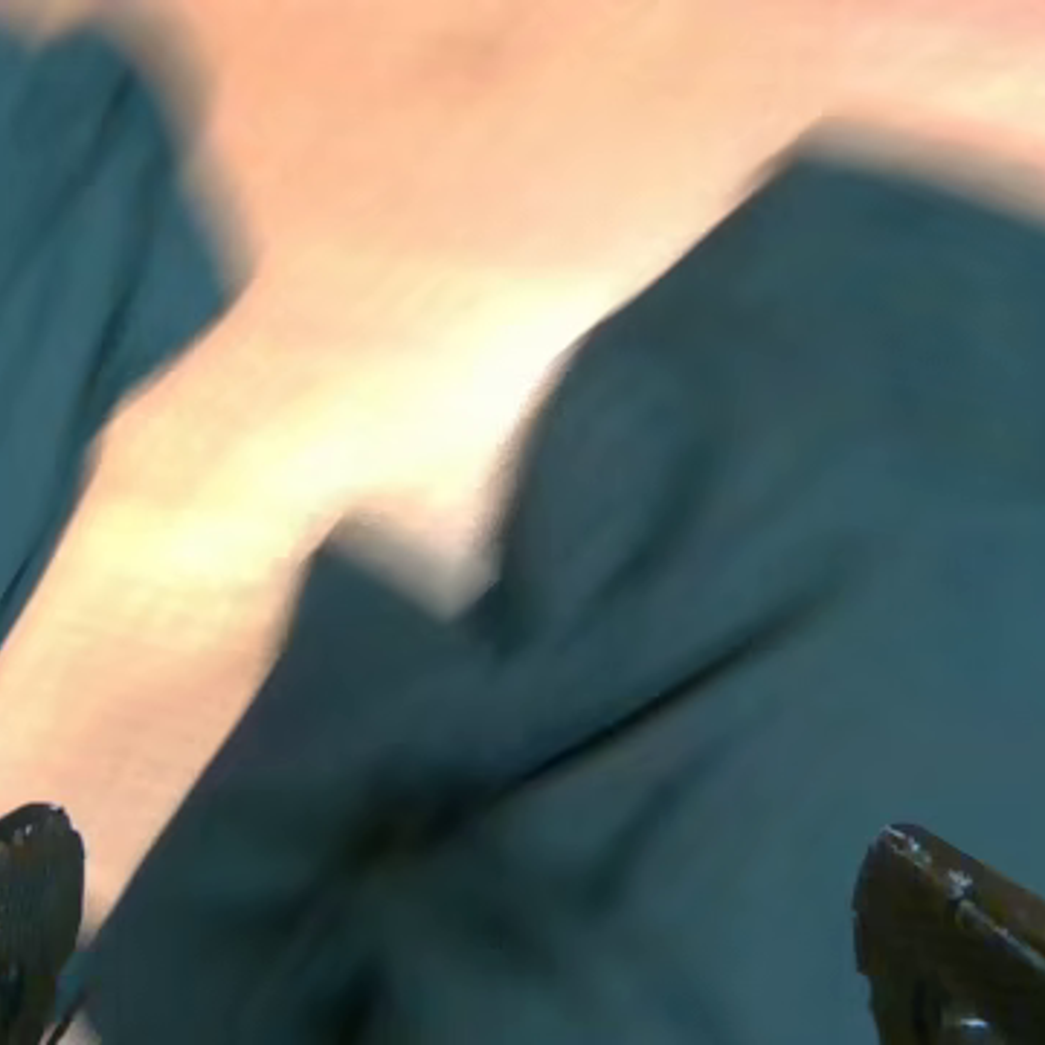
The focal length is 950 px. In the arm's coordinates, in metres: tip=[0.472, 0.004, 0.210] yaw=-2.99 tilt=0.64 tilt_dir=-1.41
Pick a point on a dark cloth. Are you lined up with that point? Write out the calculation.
Dark cloth: pixel (831, 628)
Where the gripper would land if lowered vertically: (476, 751)
Error right in the image ~ 0.115 m
Error up in the image ~ 0.039 m
Image right, in the arm's axes = (cos(yaw), sin(yaw)) = (cos(-2.99), sin(-2.99)) = (-0.989, -0.151)
Image up, in the arm's axes = (-sin(yaw), cos(yaw)) = (0.151, -0.989)
Move = error right * image right + error up * image up = 0.115 * (-0.989, -0.151) + 0.039 * (0.151, -0.989) = (-0.108, -0.056) m
New position = tip + move = (0.472, 0.004) + (-0.108, -0.056) = (0.364, -0.052) m
Distance to move = sqrt((-0.108)**2 + (-0.056)**2) = 0.122 m
Lined up (within 0.02 m)? 0.122 >= 0.02, so no
